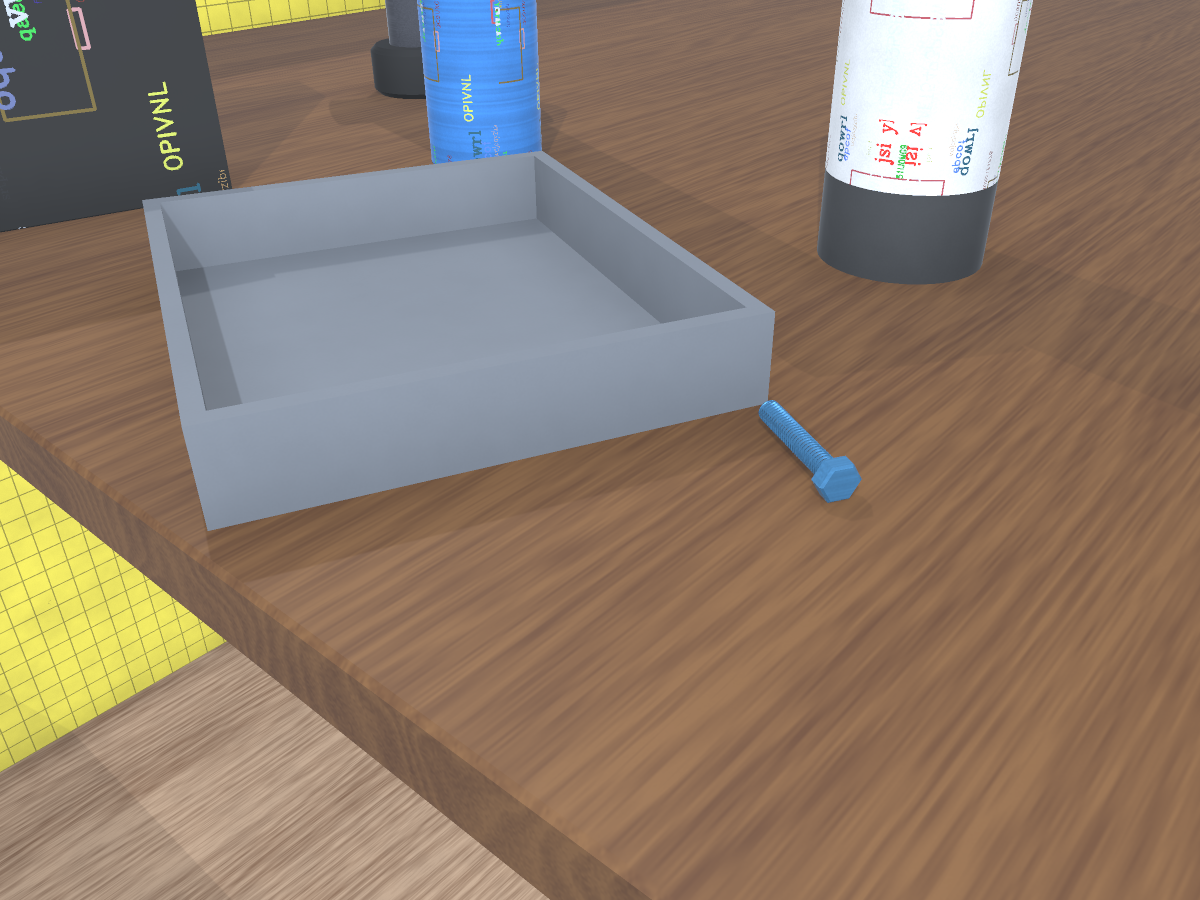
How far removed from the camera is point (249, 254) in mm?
482

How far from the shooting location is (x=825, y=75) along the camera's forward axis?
0.84m

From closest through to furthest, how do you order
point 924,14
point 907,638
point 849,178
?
1. point 907,638
2. point 924,14
3. point 849,178

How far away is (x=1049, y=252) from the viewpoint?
0.49 metres

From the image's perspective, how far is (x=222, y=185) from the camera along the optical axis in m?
0.58

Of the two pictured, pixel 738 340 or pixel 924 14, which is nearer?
pixel 738 340

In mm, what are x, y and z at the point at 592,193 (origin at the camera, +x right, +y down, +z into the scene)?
(-3, -114, 461)

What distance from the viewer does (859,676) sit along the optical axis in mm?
248

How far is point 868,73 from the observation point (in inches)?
16.78

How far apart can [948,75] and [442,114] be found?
289 mm

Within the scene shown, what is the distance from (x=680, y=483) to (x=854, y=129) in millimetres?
207

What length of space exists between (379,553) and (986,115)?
307 millimetres

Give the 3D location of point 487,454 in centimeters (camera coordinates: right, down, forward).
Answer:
(-3.6, 0.1, 32.9)

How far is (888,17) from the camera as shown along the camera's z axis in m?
0.41

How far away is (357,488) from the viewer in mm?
316

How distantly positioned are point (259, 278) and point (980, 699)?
0.35 m
